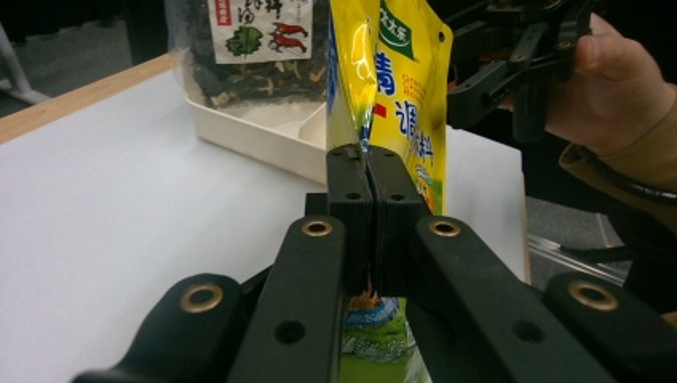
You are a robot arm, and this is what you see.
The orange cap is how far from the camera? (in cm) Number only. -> not in view
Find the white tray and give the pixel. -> [264, 147]
